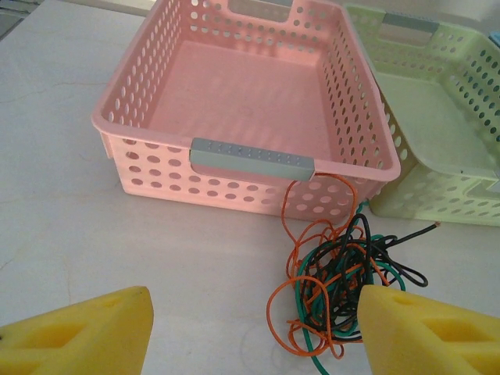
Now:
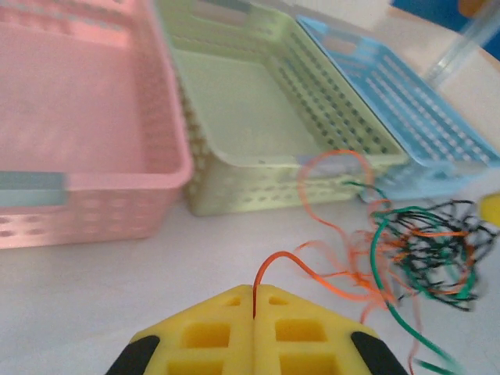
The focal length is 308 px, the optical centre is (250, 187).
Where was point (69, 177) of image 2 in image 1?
[314, 161]
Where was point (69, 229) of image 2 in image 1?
[287, 204]
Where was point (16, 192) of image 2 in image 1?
[284, 167]
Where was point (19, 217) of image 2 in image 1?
[265, 187]
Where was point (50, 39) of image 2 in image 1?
[262, 61]
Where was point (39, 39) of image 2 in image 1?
[255, 61]
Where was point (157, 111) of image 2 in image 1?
[355, 120]
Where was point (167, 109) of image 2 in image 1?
[371, 119]
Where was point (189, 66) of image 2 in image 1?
hidden
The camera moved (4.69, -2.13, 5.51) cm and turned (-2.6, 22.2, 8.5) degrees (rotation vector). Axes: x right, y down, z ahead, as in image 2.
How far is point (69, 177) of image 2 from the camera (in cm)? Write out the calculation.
Same point in image 1: (314, 161)
Lens distortion: small
Without the rotation = (314, 161) rotated by (2.6, -22.2, -8.5) degrees = (188, 147)
Shift in x = 188 - 69 = 119 px
Pixels from centre = 188 - 250 = -62 px
Depth = (focal length * move right - pixels from centre * move ahead) / shift = (308 * 4.69 - (-62) * 5.51) / 119 = (1444.52 - (-341.62)) / 119 = 1786.14 / 119 = 15.0 cm
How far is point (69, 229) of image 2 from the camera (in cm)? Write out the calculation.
Same point in image 1: (287, 204)
Lens distortion: small
Without the rotation = (287, 204) rotated by (2.6, -22.2, -8.5) degrees = (167, 193)
Shift in x = 167 - 69 = 98 px
Pixels from centre = 167 - 250 = -83 px
Depth = (focal length * move right - pixels from centre * move ahead) / shift = (308 * 4.69 - (-83) * 5.51) / 98 = (1444.52 - (-457.33)) / 98 = 1901.85 / 98 = 19.4 cm
